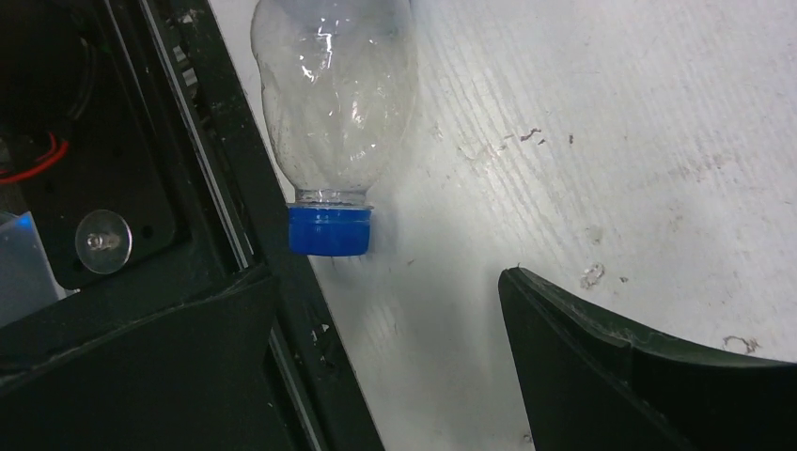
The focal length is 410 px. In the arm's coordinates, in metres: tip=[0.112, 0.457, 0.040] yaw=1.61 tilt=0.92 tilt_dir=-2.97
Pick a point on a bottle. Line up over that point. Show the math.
Bottle: pixel (333, 46)
Spot straight below the gripper: (398, 269)
Gap right in the picture ≈ -0.018 m
Gap up in the picture ≈ 0.081 m
Picture right, in the arm's axes = (cos(yaw), sin(yaw)) = (cos(1.61), sin(1.61)) = (-0.039, 0.999)
Picture up, in the arm's axes = (-sin(yaw), cos(yaw)) = (-0.999, -0.039)
Move = gap right × picture right + gap up × picture up = -0.018 × (-0.039, 0.999) + 0.081 × (-0.999, -0.039) = (-0.080, -0.021) m
Target = tip + move = (0.112, 0.457) + (-0.080, -0.021) = (0.032, 0.436) m
Length of the move = √((-0.080)² + (-0.021)²) = 0.083 m
Lined up to begin with (within 0.02 m)? 0.083 ≥ 0.02, so no
